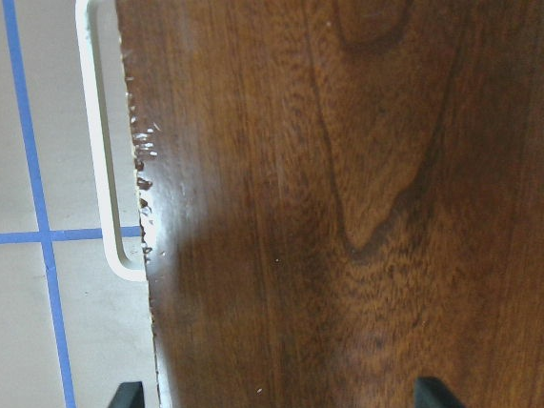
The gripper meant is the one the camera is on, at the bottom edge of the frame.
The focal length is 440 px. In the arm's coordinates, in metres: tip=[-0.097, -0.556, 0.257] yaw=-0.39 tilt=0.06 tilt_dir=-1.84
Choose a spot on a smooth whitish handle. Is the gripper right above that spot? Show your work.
Smooth whitish handle: at (128, 269)
Spot straight below the gripper: (267, 333)
Error right in the picture ≈ -0.078 m
Error up in the picture ≈ 0.019 m
Picture right, in the arm's axes = (cos(yaw), sin(yaw)) = (cos(-0.39), sin(-0.39)) = (0.925, -0.380)
Picture up, in the arm's axes = (-sin(yaw), cos(yaw)) = (0.380, 0.925)
Move = error right · picture right + error up · picture up = -0.078 · (0.925, -0.380) + 0.019 · (0.380, 0.925) = (-0.065, 0.047) m
Target = tip + move = (-0.097, -0.556) + (-0.065, 0.047) = (-0.162, -0.509) m
Length of the move = √((-0.065)² + 0.047²) = 0.080 m
Lined up (within 0.02 m)? 0.080 ≥ 0.02, so no
